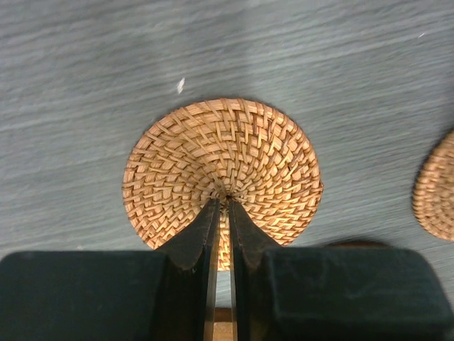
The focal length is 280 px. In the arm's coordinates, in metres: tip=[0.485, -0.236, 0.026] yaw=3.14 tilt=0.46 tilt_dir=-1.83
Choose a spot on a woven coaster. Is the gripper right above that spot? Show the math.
Woven coaster: at (225, 149)
Going straight down, the gripper lands at: (222, 202)
Error right in the picture: about 0.001 m
Error up in the picture: about 0.031 m
Picture right, in the arm's axes = (cos(yaw), sin(yaw)) = (cos(3.14), sin(3.14)) = (-1.000, 0.002)
Picture up, in the arm's axes = (-sin(yaw), cos(yaw)) = (-0.002, -1.000)
Move = error right * picture right + error up * picture up = 0.001 * (-1.000, 0.002) + 0.031 * (-0.002, -1.000) = (-0.001, -0.031) m
New position = tip + move = (0.485, -0.236) + (-0.001, -0.031) = (0.484, -0.267) m
Length of the move = sqrt((-0.001)^2 + (-0.031)^2) = 0.031 m
Lined up (within 0.02 m)? 0.031 >= 0.02, so no
